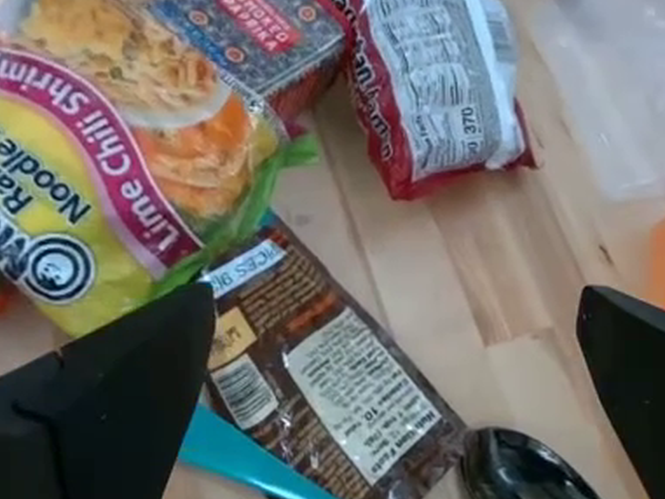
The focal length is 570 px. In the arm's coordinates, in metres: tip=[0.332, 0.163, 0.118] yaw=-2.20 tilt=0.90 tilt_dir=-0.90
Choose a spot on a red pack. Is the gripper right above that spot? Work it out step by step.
Red pack: at (425, 51)
Spot straight below the gripper: (269, 408)
Offset right in the picture ≈ 0.055 m
Offset up in the picture ≈ 0.156 m
Picture right, in the arm's axes = (cos(yaw), sin(yaw)) = (cos(-2.20), sin(-2.20)) = (-0.589, -0.808)
Picture up, in the arm's axes = (-sin(yaw), cos(yaw)) = (0.808, -0.589)
Move = offset right × picture right + offset up × picture up = 0.055 × (-0.589, -0.808) + 0.156 × (0.808, -0.589) = (0.094, -0.136) m
Target = tip + move = (0.332, 0.163) + (0.094, -0.136) = (0.426, 0.027) m
Distance to move = √(0.094² + (-0.136)²) = 0.165 m
Lined up (within 0.02 m)? 0.165 ≥ 0.02, so no
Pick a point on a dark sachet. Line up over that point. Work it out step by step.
Dark sachet: at (309, 374)
Spot straight below the gripper: (269, 408)
Offset right in the picture ≈ 0.015 m
Offset up in the picture ≈ 0.013 m
Picture right, in the arm's axes = (cos(yaw), sin(yaw)) = (cos(-2.20), sin(-2.20)) = (-0.589, -0.808)
Picture up, in the arm's axes = (-sin(yaw), cos(yaw)) = (0.808, -0.589)
Move = offset right × picture right + offset up × picture up = 0.015 × (-0.589, -0.808) + 0.013 × (0.808, -0.589) = (0.002, -0.020) m
Target = tip + move = (0.332, 0.163) + (0.002, -0.020) = (0.334, 0.143) m
Distance to move = √(0.002² + (-0.020)²) = 0.02010 m
Lined up before the move (within 0.02 m)? 0.02010 ≥ 0.02, so no
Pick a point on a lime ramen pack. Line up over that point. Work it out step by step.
Lime ramen pack: at (67, 156)
Spot straight below the gripper: (269, 408)
Offset right in the picture ≈ -0.081 m
Offset up in the picture ≈ 0.071 m
Picture right, in the arm's axes = (cos(yaw), sin(yaw)) = (cos(-2.20), sin(-2.20)) = (-0.589, -0.808)
Picture up, in the arm's axes = (-sin(yaw), cos(yaw)) = (0.808, -0.589)
Move = offset right × picture right + offset up × picture up = -0.081 × (-0.589, -0.808) + 0.071 × (0.808, -0.589) = (0.105, 0.024) m
Target = tip + move = (0.332, 0.163) + (0.105, 0.024) = (0.437, 0.187) m
Distance to move = √(0.105² + 0.024²) = 0.108 m
Lined up before the move (within 0.02 m)? 0.108 ≥ 0.02, so no
